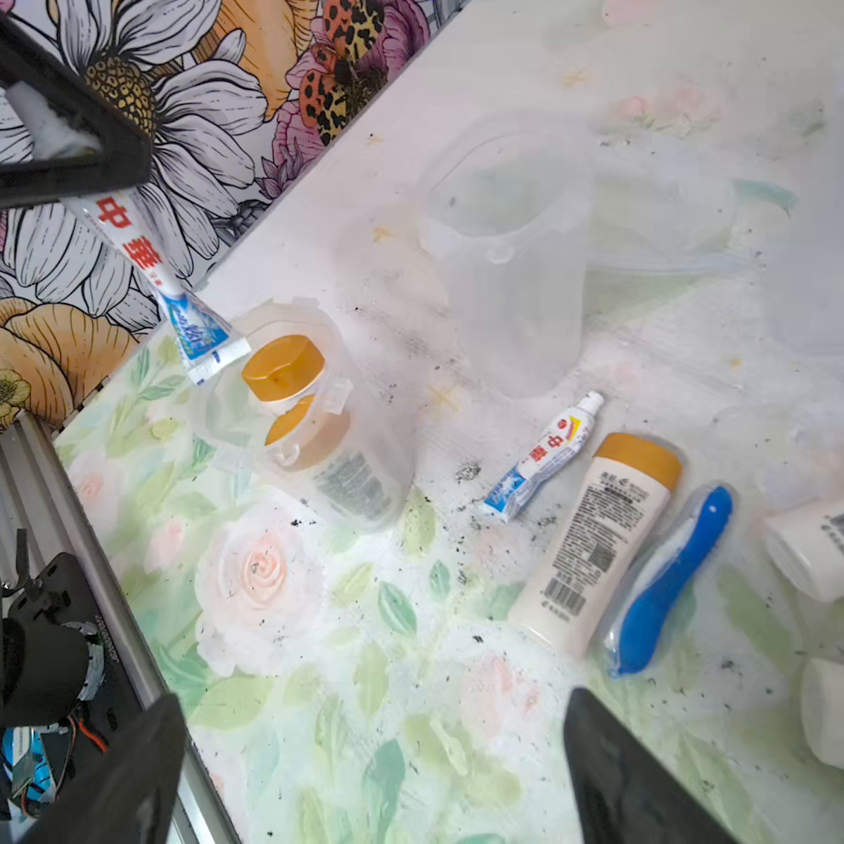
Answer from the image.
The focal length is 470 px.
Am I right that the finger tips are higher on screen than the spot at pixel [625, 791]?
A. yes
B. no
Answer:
A.
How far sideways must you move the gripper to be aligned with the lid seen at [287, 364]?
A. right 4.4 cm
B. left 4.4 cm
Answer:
B.
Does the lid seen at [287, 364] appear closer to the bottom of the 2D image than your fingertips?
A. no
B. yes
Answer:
A.
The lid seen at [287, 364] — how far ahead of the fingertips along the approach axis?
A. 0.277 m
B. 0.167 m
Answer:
B.
